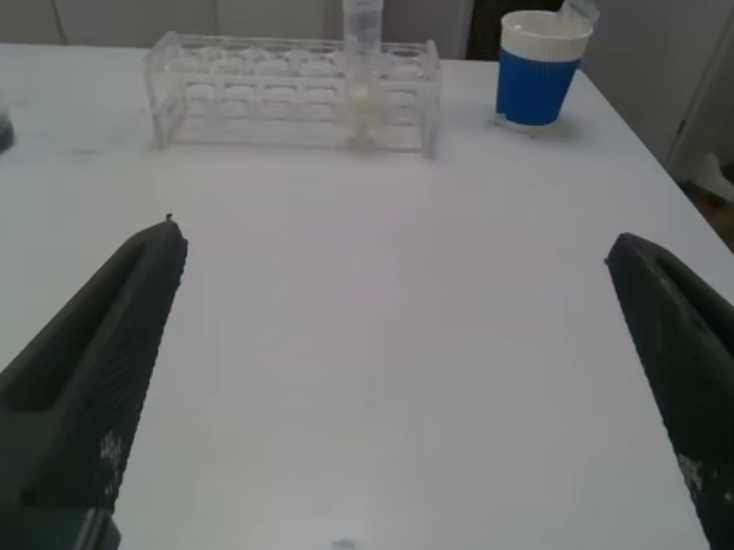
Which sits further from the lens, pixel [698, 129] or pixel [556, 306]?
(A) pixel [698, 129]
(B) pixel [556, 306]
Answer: (A) pixel [698, 129]
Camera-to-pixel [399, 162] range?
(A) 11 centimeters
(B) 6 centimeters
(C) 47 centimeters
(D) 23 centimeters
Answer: (C) 47 centimeters
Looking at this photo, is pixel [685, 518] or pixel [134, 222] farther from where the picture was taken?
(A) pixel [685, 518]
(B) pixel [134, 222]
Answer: (B) pixel [134, 222]
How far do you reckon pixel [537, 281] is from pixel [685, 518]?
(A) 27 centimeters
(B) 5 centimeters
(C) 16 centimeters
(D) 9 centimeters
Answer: (C) 16 centimeters
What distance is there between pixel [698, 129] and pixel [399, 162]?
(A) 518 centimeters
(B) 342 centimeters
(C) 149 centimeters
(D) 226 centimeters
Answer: (C) 149 centimeters
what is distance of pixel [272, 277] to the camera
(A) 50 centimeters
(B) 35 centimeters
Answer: (B) 35 centimeters
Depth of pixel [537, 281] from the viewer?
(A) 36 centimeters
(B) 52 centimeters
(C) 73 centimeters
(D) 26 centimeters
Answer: (A) 36 centimeters
